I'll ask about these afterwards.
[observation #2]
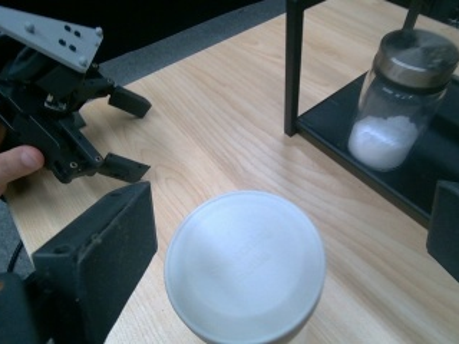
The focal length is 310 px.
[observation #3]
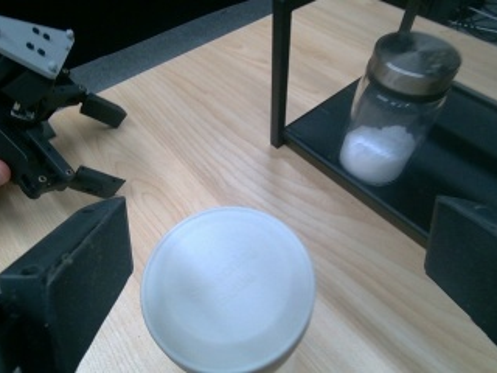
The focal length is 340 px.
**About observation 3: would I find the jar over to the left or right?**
right

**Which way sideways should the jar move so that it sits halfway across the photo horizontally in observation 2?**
left

